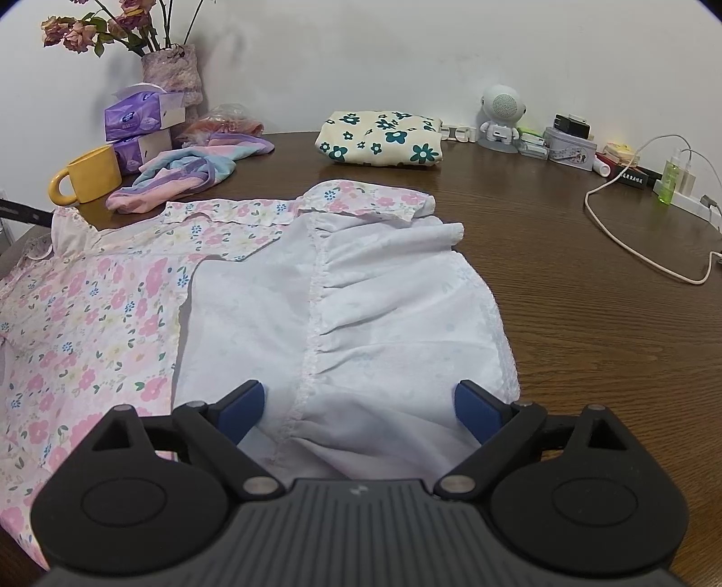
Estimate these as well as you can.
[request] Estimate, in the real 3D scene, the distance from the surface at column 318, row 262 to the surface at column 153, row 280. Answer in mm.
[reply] 127
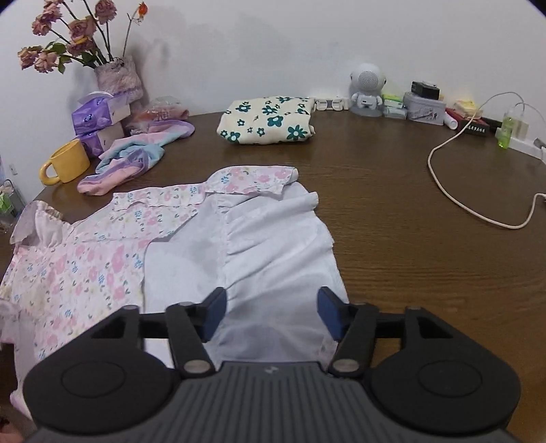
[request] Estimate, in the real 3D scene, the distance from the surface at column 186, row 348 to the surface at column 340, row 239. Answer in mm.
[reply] 216
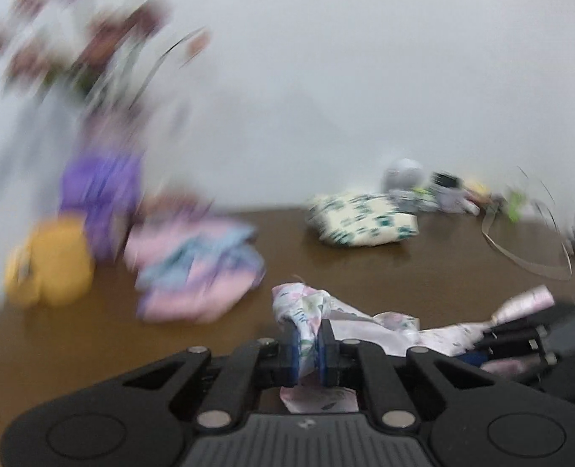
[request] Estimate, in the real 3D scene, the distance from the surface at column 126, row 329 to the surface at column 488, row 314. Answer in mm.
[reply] 432
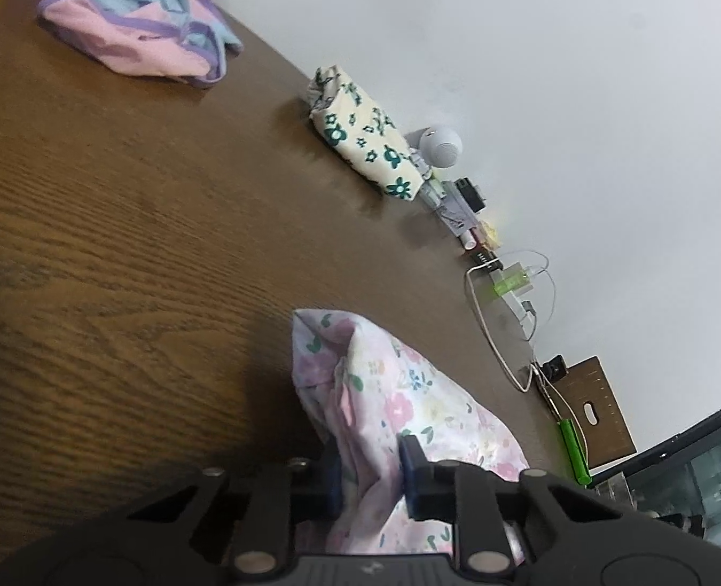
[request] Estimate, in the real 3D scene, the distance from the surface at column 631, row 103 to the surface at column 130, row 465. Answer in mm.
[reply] 1047
